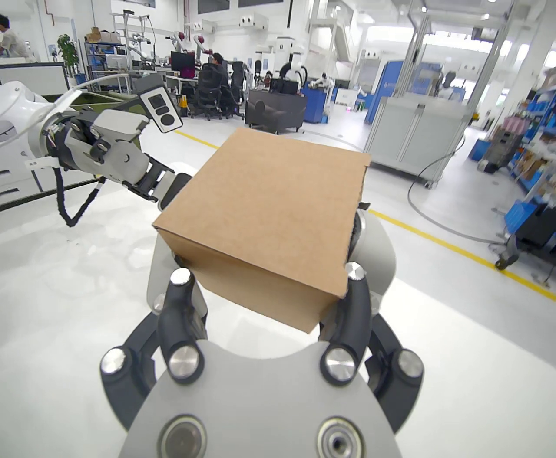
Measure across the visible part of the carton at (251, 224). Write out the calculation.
Actual span ~ 7.5 cm
Edges: (168, 207), (348, 245)
Apparent span = sqrt((348 - 168)**2 + (245 - 207)**2) = 184 px
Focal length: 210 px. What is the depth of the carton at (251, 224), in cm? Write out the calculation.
Distance from the camera = focal length * actual span / apparent span = 210 * 7.5 / 184 = 8.6 cm
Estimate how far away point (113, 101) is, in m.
0.588
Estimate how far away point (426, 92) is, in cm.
241.7
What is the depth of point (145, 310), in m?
0.275
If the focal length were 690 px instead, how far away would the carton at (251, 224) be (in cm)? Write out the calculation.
Distance from the camera = focal length * actual span / apparent span = 690 * 7.5 / 184 = 28.1 cm
